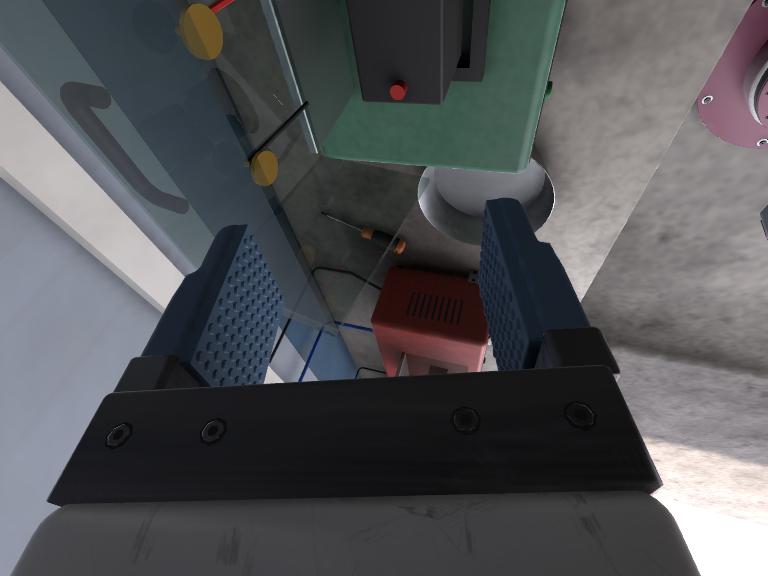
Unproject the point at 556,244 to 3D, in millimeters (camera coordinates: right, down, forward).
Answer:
(337, -85, 733)

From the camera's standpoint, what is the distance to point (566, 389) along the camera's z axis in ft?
0.204

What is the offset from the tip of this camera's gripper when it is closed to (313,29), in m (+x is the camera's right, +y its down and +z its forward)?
(-0.054, -0.201, 0.177)

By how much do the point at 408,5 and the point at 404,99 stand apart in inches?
2.58

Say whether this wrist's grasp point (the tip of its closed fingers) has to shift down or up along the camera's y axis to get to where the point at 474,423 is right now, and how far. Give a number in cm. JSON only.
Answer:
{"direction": "down", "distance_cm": 3.3}

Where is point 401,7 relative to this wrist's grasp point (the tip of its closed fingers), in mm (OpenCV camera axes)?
(16, -179, 123)

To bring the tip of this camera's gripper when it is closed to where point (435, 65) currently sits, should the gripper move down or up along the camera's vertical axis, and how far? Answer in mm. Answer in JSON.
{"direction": "up", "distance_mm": 154}

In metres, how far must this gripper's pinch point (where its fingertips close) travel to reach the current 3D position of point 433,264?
0.777

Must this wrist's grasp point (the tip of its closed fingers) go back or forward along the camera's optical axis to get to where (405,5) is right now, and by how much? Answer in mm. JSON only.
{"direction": "forward", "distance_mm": 121}

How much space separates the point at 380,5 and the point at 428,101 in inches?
2.89

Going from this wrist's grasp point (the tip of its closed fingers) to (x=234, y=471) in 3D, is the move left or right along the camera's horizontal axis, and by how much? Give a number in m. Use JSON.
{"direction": "left", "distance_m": 0.020}

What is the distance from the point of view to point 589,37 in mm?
448

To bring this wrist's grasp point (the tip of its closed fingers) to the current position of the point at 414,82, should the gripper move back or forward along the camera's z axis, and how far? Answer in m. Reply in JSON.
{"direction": "forward", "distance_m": 0.162}

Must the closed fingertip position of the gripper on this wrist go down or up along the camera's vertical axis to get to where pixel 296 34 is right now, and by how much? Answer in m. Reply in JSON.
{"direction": "up", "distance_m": 0.183}

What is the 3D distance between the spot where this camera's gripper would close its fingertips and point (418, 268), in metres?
0.802

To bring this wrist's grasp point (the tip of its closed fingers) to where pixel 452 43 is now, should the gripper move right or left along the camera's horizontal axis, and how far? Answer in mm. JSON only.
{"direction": "right", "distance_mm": 58}

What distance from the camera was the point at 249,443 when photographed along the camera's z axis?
0.206 ft

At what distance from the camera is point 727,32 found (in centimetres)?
41.0

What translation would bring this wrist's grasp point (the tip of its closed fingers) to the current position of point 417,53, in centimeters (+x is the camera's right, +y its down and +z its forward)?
(2.9, -16.1, 14.4)

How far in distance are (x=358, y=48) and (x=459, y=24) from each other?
0.306 feet
